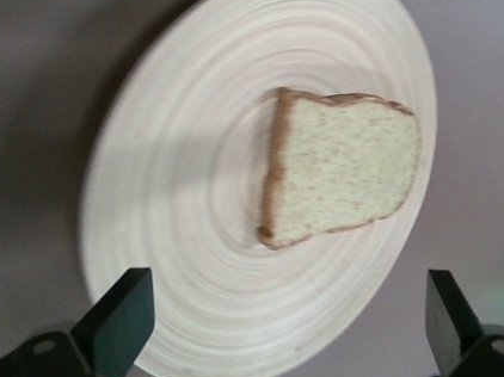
**Question:** Please estimate the fingertips' distance from the plate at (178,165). Measure in centimeters.
**Answer:** 13.8

